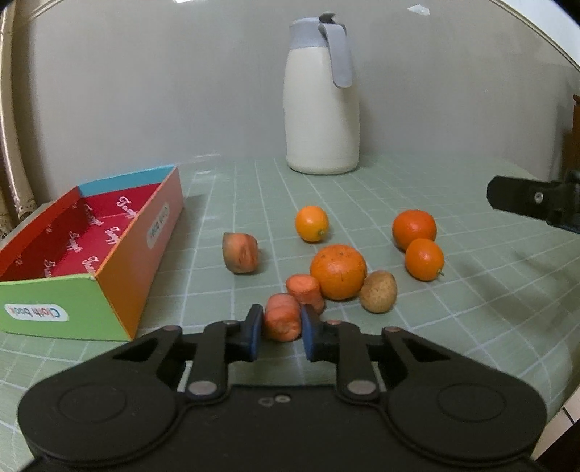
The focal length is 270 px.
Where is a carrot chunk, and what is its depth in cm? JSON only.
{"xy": [282, 321], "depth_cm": 14.4}
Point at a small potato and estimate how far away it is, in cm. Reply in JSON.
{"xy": [378, 291], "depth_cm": 16.0}
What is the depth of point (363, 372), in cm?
6.7
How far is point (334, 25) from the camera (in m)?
0.281
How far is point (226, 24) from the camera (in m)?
0.388
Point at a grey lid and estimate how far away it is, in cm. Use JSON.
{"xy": [305, 35], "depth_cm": 31.5}
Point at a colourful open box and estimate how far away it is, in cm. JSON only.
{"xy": [87, 251], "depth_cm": 24.9}
